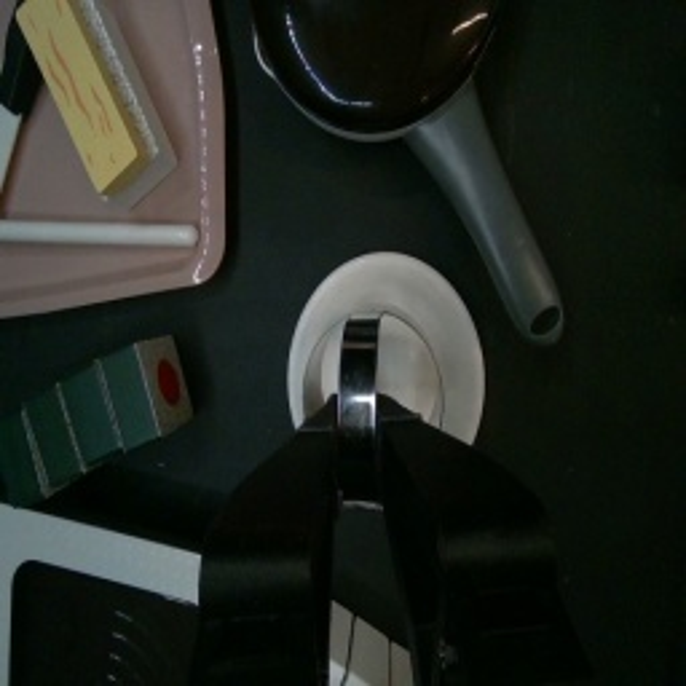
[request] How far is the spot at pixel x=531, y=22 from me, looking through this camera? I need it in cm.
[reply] 19.2 cm
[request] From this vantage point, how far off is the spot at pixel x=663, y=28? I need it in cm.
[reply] 18.6 cm
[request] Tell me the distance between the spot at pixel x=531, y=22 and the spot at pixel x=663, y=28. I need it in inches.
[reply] 2.2 in
